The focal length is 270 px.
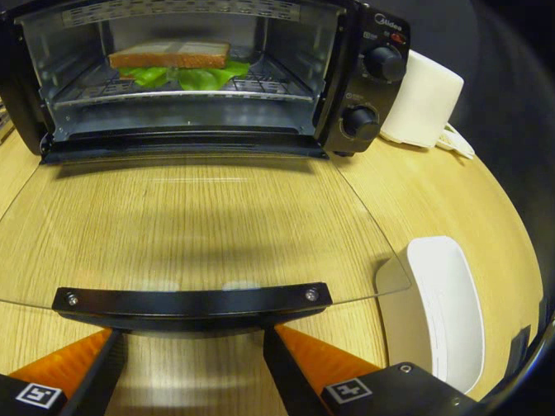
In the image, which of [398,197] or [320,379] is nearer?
[320,379]

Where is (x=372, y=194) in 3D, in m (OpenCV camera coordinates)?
(0.100, -0.017, 0.271)

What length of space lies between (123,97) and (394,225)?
27.3cm

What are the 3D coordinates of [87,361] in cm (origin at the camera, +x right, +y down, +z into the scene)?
(-7.4, 7.7, 7.6)

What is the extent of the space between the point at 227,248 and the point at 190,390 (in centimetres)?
10.8

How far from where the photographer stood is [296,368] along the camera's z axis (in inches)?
3.75

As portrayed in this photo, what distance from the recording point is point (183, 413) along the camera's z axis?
0.099m

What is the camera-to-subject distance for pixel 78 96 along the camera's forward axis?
0.186 metres

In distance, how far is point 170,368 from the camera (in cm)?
11.5

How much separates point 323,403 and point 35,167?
0.981ft

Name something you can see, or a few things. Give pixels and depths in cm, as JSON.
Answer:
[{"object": "oven", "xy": [182, 148], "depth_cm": 19.9}, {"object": "square coded tag", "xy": [39, 394], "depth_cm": 3.8}]

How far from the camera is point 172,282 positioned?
0.150 meters

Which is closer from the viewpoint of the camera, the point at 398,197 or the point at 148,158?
the point at 148,158

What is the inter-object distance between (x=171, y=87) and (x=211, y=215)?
13.0 centimetres

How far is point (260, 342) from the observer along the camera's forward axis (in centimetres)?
14.3

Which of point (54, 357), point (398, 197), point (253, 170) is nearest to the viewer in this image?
point (54, 357)

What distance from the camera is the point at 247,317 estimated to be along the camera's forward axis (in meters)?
0.121

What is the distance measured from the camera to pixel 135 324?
10.4 centimetres
